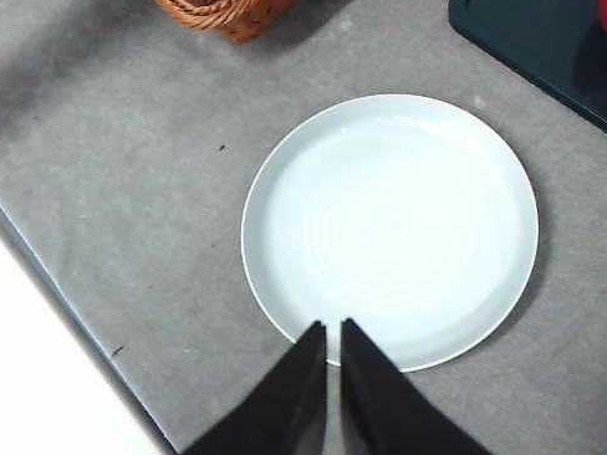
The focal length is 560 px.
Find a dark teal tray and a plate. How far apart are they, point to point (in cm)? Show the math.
Dark teal tray: pixel (524, 6), depth ≈ 40.9 cm
Plate: pixel (391, 210), depth ≈ 36.9 cm
Gap in the image plane ≈ 17.9 cm
Depth gap = 40.9 - 36.9 = 4.0 cm
Distance = sqrt(gap in the image plane^2 + depth gap^2) = sqrt(17.9^2 + 4.0^2) = 18.3 cm
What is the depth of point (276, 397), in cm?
8.8
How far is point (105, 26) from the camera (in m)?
0.491
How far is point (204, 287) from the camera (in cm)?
37.8
